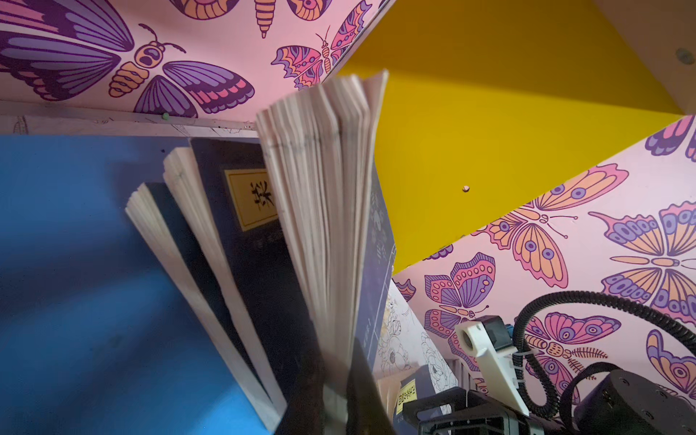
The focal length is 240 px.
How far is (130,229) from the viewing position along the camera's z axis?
13.0 centimetres

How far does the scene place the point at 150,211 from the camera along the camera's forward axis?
0.374 feet

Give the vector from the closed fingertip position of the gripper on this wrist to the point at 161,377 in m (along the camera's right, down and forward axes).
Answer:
(-0.078, 0.019, 0.016)

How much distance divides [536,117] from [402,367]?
0.442 m

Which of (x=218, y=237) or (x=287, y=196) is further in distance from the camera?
(x=218, y=237)

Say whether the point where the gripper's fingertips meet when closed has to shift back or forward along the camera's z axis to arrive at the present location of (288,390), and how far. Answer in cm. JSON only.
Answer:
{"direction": "forward", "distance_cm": 1.9}

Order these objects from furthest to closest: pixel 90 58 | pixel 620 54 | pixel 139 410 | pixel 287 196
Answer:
pixel 90 58
pixel 620 54
pixel 139 410
pixel 287 196

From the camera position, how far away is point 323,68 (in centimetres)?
56.1

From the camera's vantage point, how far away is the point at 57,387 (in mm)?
89

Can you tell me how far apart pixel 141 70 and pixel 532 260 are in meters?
0.748

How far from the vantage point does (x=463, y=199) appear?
0.223 metres

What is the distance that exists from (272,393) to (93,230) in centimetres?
11.4

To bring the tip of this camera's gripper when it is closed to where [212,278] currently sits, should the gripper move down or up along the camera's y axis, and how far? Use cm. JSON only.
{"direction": "up", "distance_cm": 2.1}

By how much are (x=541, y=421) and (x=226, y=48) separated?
0.590 meters

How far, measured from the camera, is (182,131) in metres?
0.378

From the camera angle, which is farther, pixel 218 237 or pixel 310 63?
pixel 310 63

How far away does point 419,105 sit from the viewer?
22.2cm

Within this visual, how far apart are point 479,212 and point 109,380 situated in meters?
0.261

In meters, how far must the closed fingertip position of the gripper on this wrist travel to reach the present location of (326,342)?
0.020

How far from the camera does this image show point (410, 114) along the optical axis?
0.227m

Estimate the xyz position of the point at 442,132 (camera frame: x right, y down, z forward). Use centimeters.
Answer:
(9.7, -6.7, 21.8)

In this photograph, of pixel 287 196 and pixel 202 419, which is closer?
pixel 287 196

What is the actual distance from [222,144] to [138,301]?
0.268 feet

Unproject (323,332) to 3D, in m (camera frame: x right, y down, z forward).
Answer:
(-0.003, 0.036, 0.078)

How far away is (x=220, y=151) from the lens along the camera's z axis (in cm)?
11.4

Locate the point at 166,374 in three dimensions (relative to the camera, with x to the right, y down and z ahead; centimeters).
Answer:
(-7.7, 7.0, 11.2)

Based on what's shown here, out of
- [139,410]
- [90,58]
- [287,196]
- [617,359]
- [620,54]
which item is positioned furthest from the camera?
[617,359]
